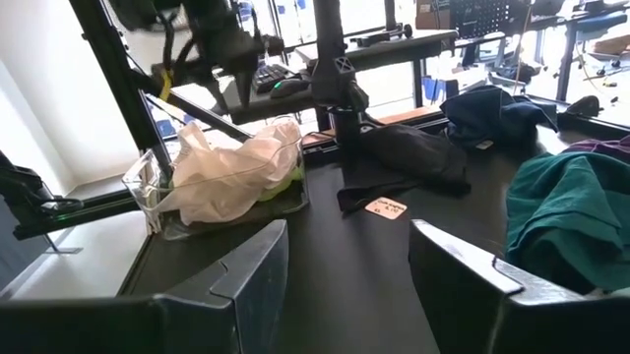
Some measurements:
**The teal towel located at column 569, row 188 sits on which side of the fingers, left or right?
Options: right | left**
right

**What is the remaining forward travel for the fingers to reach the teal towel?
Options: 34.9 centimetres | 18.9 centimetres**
18.9 centimetres

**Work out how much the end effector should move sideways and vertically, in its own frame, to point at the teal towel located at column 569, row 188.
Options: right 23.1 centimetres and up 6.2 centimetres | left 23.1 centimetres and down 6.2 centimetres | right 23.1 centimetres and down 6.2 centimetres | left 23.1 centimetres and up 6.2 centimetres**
right 23.1 centimetres and down 6.2 centimetres

